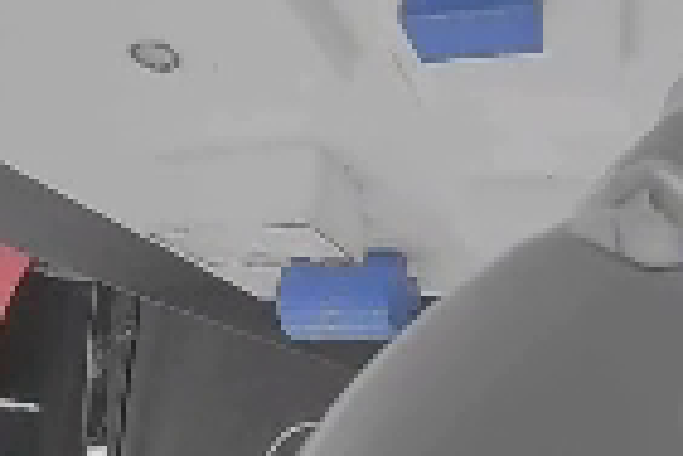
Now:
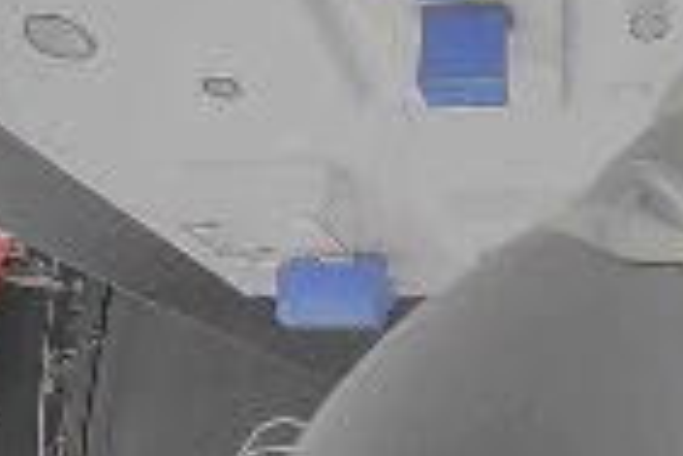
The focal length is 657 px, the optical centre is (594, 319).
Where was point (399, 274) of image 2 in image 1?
[423, 273]
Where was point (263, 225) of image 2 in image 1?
[245, 229]
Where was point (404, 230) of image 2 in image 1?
[423, 224]
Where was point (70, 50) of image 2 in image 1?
out of view
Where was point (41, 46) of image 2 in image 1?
out of view
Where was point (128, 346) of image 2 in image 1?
[162, 340]
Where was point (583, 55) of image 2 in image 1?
out of view
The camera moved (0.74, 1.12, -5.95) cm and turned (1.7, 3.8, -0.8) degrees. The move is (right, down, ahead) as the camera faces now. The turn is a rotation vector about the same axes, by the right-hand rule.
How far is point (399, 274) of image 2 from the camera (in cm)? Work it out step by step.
Match in image 1: (423, 273)
Lens distortion: too large to triangulate
Depth ≈ 38.6 cm
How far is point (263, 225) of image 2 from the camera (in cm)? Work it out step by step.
Match in image 1: (245, 229)
Lens distortion: too large to triangulate
Depth ≈ 25.6 cm
